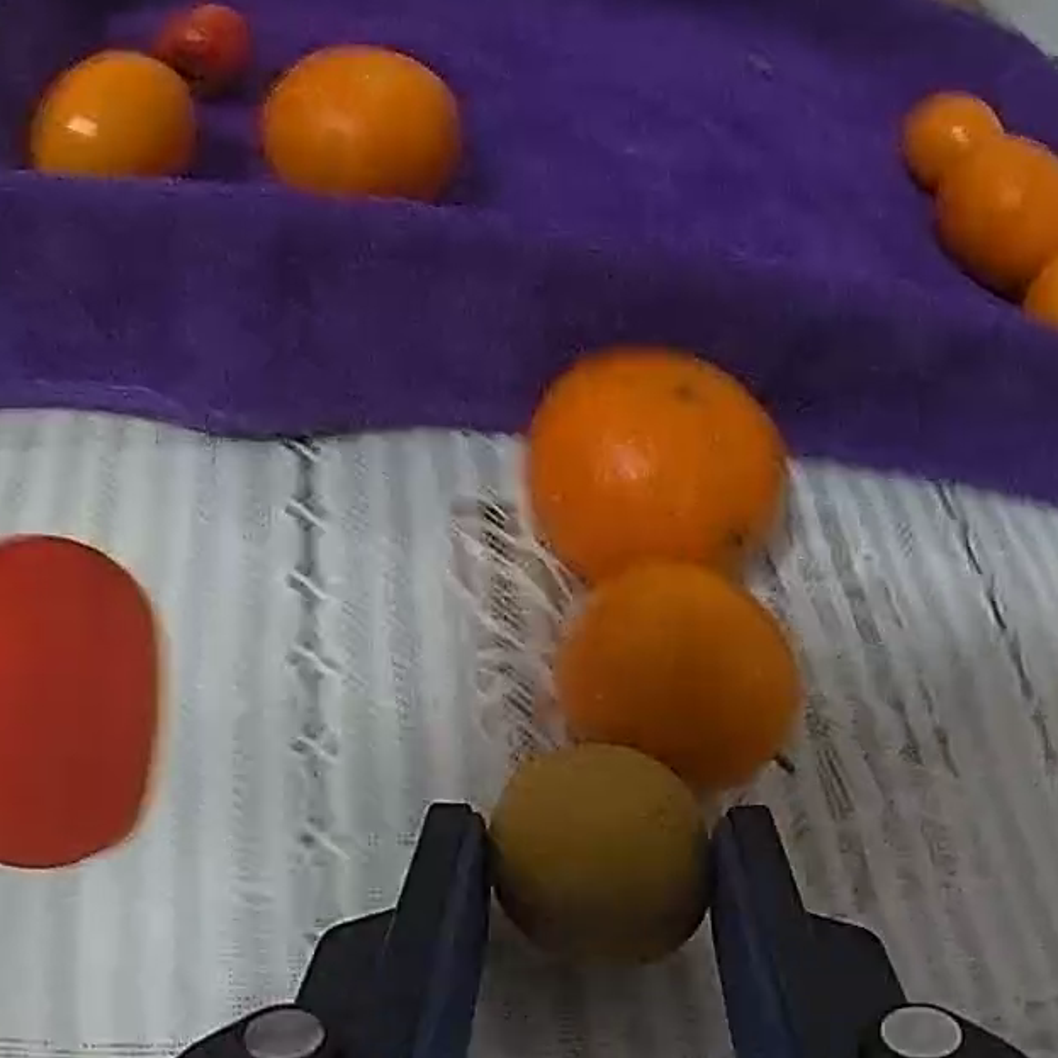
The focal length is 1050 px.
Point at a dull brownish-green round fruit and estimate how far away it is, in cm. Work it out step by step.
Position in the image: (600, 873)
Edge pixels: (590, 957), (604, 744)
Apparent size = √((604 − 590)² + (957 − 744)²) = 213 px
Physical size ≈ 2.5 cm
Depth = focal length × physical size ÷ apparent size = 1050 × 2.5 ÷ 213 = 12.3 cm
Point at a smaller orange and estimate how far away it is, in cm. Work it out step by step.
Position in the image: (680, 675)
Edge pixels: (570, 620), (795, 725)
Apparent size = √((795 − 570)² + (725 − 620)²) = 248 px
Physical size ≈ 3.3 cm
Depth = focal length × physical size ÷ apparent size = 1050 × 3.3 ÷ 248 = 14.0 cm
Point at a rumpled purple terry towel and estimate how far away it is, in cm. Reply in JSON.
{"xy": [579, 241], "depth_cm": 16.0}
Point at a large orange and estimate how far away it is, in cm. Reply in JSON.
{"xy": [656, 462], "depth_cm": 14.7}
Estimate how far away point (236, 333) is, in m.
0.152
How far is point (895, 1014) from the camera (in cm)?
7.9
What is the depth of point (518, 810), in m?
0.117
